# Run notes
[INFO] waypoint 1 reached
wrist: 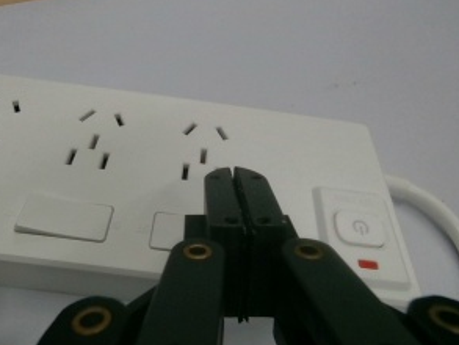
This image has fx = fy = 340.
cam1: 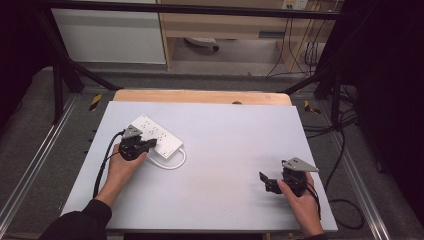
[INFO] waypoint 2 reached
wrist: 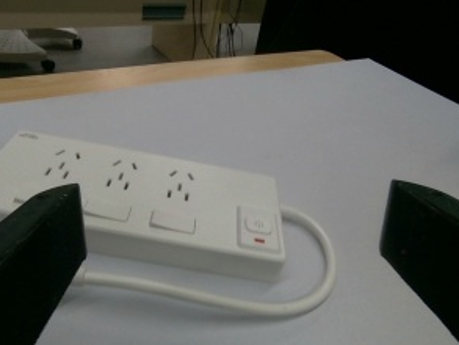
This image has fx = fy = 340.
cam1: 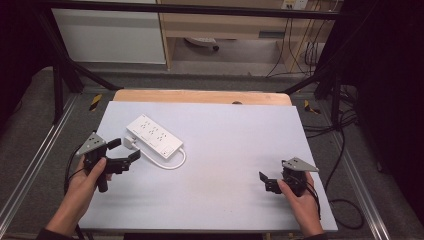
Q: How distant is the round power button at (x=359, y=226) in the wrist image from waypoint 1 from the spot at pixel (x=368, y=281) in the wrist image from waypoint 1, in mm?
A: It's about 20 millimetres.
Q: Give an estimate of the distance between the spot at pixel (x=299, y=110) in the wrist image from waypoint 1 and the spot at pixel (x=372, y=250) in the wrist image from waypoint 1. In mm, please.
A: 105 millimetres
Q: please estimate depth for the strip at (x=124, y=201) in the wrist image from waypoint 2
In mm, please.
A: About 226 millimetres.
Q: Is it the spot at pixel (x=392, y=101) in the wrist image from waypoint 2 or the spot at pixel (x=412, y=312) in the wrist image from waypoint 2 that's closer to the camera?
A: The spot at pixel (x=412, y=312) in the wrist image from waypoint 2 sits closer.
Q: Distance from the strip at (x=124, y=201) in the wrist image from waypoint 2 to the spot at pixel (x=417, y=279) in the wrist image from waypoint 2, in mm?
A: Roughly 182 millimetres.
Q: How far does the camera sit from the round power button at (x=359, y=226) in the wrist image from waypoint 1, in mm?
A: It's about 126 millimetres away.
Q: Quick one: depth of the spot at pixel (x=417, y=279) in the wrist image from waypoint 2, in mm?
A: The depth is 88 millimetres.
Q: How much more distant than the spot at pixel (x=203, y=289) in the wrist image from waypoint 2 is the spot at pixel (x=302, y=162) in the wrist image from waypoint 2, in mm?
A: 139 millimetres.
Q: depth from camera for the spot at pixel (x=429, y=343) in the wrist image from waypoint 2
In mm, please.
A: The spot at pixel (x=429, y=343) in the wrist image from waypoint 2 sits about 226 millimetres away.
